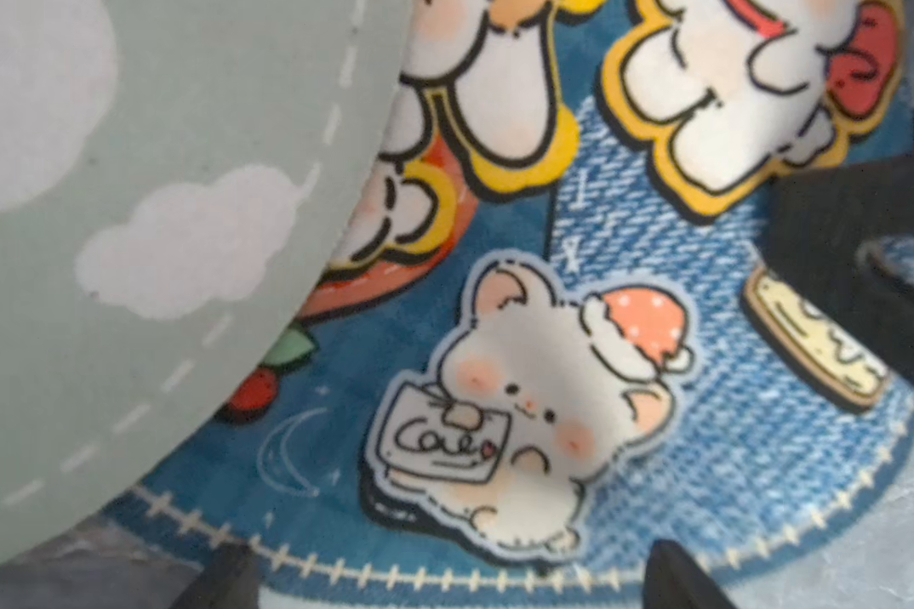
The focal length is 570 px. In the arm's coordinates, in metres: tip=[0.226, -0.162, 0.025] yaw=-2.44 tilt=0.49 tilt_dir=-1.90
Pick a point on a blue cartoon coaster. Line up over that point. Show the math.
Blue cartoon coaster: at (551, 384)
Where the gripper would land: (411, 541)
Offset right in the picture ≈ 0.026 m
Offset up in the picture ≈ 0.025 m
Picture right, in the arm's axes = (cos(yaw), sin(yaw)) = (cos(-2.44), sin(-2.44)) = (-0.764, -0.645)
Picture up, in the arm's axes = (-sin(yaw), cos(yaw)) = (0.645, -0.764)
Move = offset right * picture right + offset up * picture up = 0.026 * (-0.764, -0.645) + 0.025 * (0.645, -0.764) = (-0.004, -0.036) m
Target = tip + move = (0.226, -0.162) + (-0.004, -0.036) = (0.222, -0.198) m
Distance to move = sqrt((-0.004)^2 + (-0.036)^2) = 0.036 m
Lined up to begin with (within 0.02 m)? 0.036 >= 0.02, so no
